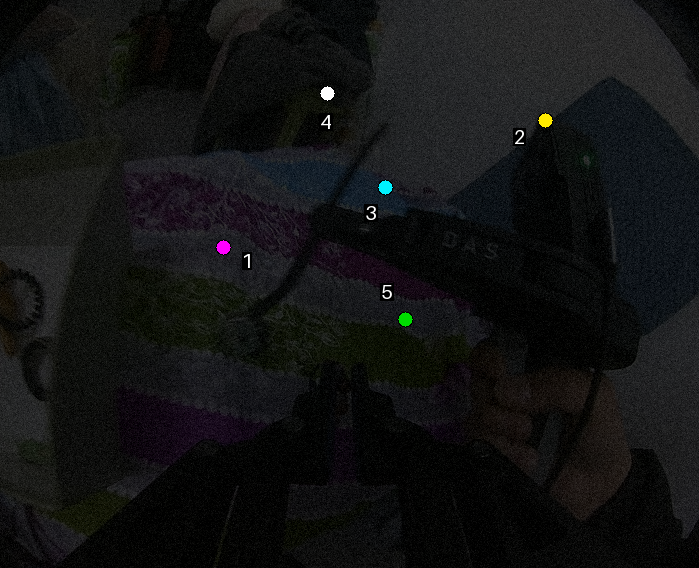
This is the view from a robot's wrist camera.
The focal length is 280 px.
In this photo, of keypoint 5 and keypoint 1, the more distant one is keypoint 5.
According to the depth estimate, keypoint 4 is 54 cm from the camera.
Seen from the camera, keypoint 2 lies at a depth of 9 cm.
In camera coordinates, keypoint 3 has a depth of 37 cm.
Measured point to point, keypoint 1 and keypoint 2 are 24 cm apart.
